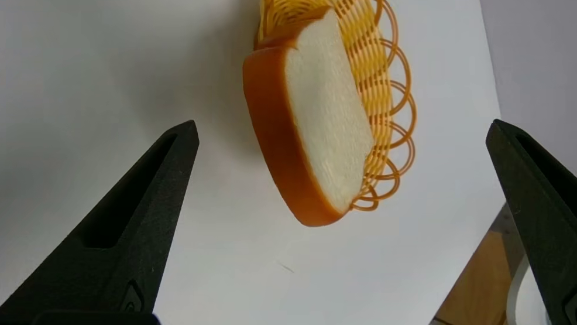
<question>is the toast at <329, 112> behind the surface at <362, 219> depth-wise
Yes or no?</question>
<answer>No.</answer>
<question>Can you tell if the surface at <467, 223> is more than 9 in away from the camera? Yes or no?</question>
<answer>Yes.</answer>
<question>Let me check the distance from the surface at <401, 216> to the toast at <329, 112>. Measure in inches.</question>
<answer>Approximately 9.2 in.</answer>
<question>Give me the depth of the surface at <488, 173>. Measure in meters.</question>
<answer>The surface at <488, 173> sits about 0.516 m away.</answer>
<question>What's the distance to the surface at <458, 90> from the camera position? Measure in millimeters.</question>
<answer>Looks like 451 mm.</answer>
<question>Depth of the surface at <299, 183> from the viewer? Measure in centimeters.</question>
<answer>Around 16.8 cm.</answer>
